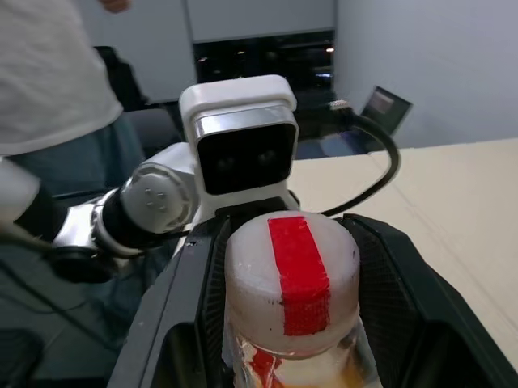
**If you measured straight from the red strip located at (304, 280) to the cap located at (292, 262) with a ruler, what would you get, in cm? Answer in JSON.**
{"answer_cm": 0.6}

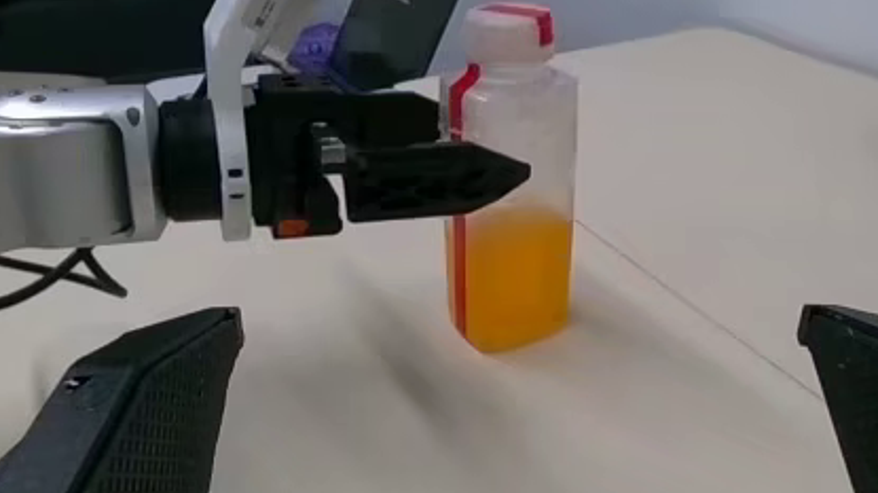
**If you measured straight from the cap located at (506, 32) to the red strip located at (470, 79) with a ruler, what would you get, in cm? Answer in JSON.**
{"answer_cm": 2.4}

